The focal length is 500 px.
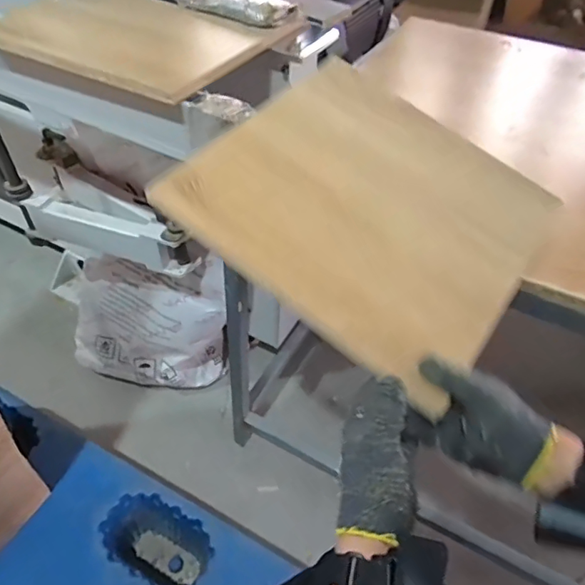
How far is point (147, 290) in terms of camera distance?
121.8cm

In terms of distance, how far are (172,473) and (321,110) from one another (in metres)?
0.96

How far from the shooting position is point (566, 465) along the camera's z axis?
424 mm

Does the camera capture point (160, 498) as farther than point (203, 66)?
Yes

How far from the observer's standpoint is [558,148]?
112.0 centimetres

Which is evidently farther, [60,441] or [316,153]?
[60,441]

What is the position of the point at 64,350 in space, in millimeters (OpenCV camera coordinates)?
(-683, 174, 1488)

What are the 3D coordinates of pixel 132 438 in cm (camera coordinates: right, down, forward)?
(-41.1, 37.4, 127.3)

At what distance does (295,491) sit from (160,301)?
1.789 ft

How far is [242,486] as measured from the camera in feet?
3.89

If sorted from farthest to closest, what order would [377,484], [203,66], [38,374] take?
[38,374]
[203,66]
[377,484]

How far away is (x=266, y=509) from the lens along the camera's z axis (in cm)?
113.7

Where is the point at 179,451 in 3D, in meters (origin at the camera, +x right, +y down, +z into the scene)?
(-0.286, 0.401, 1.256)

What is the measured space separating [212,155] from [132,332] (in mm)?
775

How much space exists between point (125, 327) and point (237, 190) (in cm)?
80.3

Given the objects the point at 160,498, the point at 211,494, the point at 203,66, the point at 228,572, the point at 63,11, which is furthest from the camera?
the point at 211,494

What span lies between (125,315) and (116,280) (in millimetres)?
94

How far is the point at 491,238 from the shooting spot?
0.58 m

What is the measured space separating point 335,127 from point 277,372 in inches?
33.02

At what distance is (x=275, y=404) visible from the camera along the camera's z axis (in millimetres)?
1305

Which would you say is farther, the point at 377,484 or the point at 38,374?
the point at 38,374

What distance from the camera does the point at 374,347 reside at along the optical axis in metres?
0.47

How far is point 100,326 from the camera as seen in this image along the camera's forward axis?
4.202 feet
